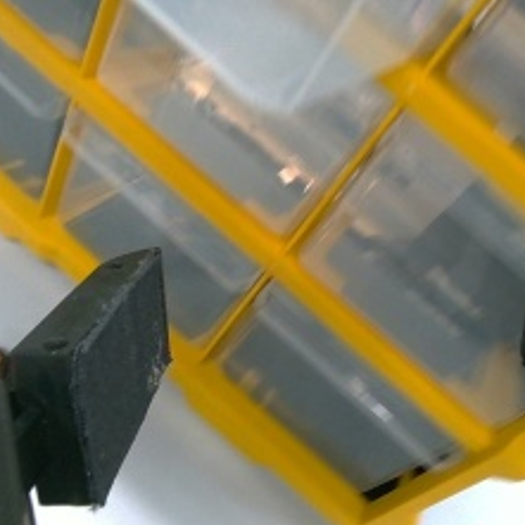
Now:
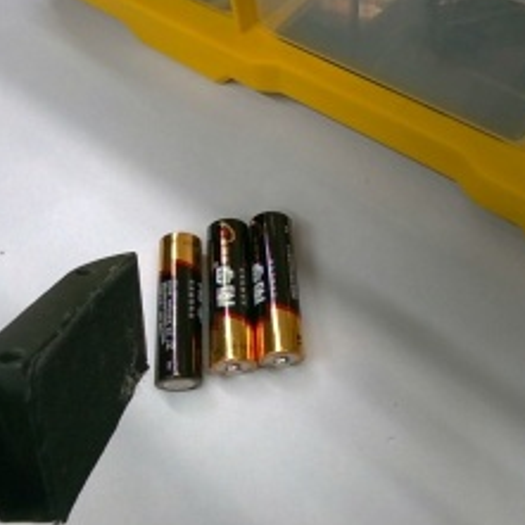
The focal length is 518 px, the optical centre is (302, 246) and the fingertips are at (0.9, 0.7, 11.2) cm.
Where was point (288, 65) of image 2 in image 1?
[66, 250]
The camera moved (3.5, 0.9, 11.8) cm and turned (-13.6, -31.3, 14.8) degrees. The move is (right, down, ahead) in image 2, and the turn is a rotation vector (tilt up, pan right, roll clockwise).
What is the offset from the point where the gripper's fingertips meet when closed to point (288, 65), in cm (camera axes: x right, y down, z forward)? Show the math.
In image 1: (66, 250)
Lens distortion: small
Without the rotation = (66, 250) rotated by (13.6, 31.3, -14.8) degrees = (353, 149)
Disparity in y = 149 - 65 = 84 px
Pixels from centre = 149 - 246 = -97 px
Depth = (focal length · move down - pixels from centre · move ahead) / disparity = (518 · 0.9 - (-97) · 11.8) / 84 = (466.2 - (-1144.6)) / 84 = 1610.8 / 84 = 19.2 cm
Right of the camera = (x - centre x) · depth / focal length = (288 - 302) · 19.2 / 518 = -0.5 cm
Down from the camera = (y - centre y) · depth / focal length = (65 - 246) · 19.2 / 518 = -6.7 cm
From the fingertips = (right, down, depth) - fingertips = (-0.5, -6.7, 19.2) - (0.9, 0.7, 11.2) = (-1.4, -7.4, 8.0) cm
If I closed now, would that point be between the fingertips? no
